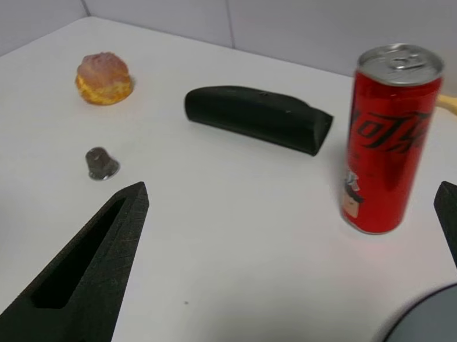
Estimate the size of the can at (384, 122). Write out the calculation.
Physical size: about 15.6 cm
Edges: (355, 227), (407, 44)
Size in the image = sqrt((407 - 355)^2 + (227 - 44)^2) = 190 px
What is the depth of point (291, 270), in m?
0.33
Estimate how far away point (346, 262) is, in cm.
33.1
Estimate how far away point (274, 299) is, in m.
0.31
